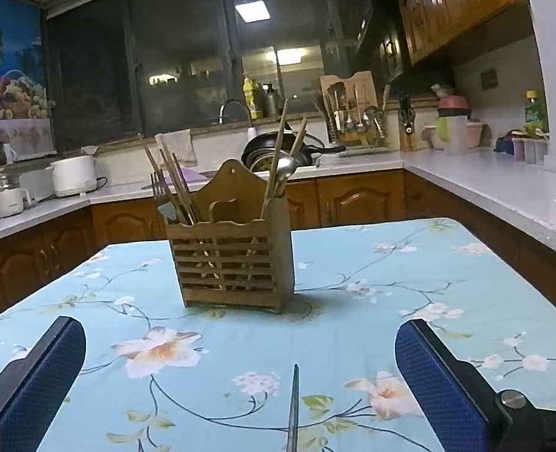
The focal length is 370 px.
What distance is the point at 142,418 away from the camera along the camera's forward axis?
26.6 centimetres

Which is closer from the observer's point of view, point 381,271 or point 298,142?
point 298,142

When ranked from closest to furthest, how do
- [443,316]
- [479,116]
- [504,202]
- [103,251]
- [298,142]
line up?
[443,316]
[298,142]
[504,202]
[103,251]
[479,116]

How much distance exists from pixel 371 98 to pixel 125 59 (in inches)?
61.92

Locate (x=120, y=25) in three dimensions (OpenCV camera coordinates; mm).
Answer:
(-1024, -1342, 2066)

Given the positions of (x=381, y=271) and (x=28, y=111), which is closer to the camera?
(x=381, y=271)

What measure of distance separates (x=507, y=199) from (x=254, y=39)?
1.863 m

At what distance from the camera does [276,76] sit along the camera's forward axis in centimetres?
204.7

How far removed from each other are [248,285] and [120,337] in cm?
16.8

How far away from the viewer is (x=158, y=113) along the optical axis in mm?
2183

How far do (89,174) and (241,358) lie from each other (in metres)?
1.869

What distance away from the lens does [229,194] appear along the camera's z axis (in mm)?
493

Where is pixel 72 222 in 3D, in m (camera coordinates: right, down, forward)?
(-0.908, -0.009, 1.485)

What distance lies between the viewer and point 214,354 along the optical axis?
36.3 centimetres

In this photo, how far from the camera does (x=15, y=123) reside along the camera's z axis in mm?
1821

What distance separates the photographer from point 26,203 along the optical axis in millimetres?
1487

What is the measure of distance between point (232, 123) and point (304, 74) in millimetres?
513

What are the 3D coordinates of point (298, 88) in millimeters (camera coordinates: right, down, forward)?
(127, -786, 2042)

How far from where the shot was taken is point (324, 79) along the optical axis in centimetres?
185.3

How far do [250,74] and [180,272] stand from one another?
1849 mm

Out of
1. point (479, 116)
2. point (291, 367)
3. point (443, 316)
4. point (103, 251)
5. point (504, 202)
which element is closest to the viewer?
point (291, 367)

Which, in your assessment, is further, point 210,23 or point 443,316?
point 210,23

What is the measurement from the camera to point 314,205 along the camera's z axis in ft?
4.909
